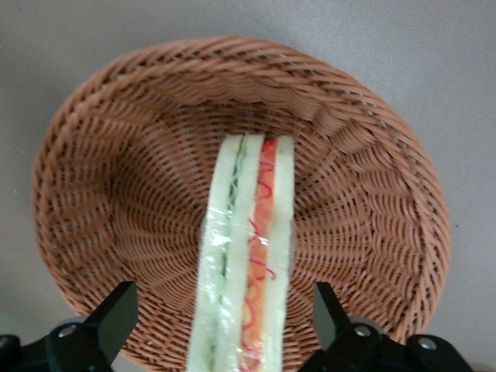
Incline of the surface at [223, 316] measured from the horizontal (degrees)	42
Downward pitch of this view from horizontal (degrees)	67
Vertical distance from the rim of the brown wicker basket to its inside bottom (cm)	5
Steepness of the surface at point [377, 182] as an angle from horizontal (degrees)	63
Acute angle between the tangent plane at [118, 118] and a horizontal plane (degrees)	61
